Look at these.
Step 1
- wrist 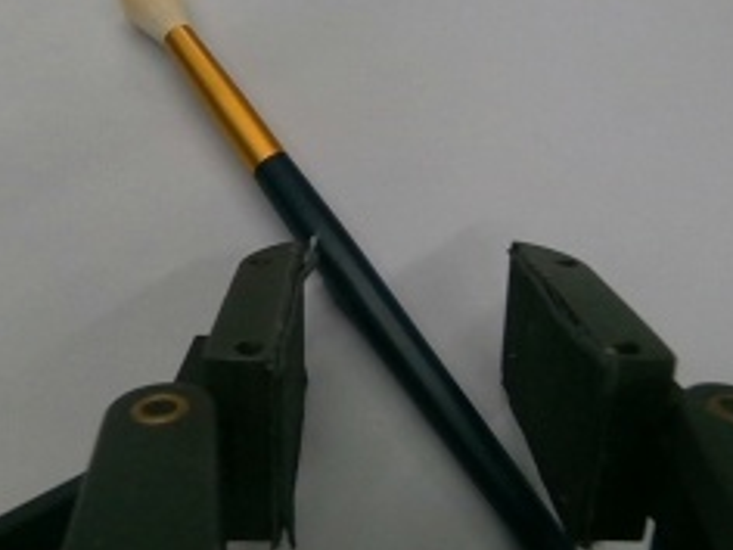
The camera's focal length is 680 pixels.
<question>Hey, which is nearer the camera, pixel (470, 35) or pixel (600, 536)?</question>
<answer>I'd say pixel (600, 536).</answer>
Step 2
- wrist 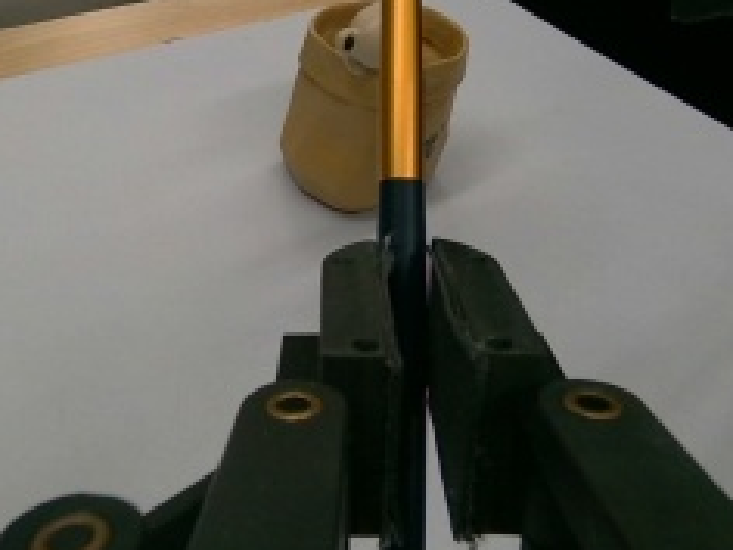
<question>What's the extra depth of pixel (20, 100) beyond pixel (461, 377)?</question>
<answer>My estimate is 275 mm.</answer>
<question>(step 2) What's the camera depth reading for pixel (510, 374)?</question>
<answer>Estimated at 76 mm.</answer>
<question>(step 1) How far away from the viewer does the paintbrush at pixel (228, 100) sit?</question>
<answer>The depth is 124 mm.</answer>
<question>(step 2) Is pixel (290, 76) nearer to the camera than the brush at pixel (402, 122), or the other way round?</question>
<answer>the brush at pixel (402, 122)</answer>
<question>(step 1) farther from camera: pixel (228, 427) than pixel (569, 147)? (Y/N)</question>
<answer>N</answer>
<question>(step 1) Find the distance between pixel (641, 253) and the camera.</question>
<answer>Approximately 123 mm.</answer>
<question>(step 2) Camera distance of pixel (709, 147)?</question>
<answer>Its depth is about 426 mm.</answer>
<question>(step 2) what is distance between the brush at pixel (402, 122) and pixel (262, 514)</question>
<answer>I'd say 56 mm.</answer>
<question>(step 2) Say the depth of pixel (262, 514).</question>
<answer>Pixel (262, 514) sits about 56 mm away.</answer>
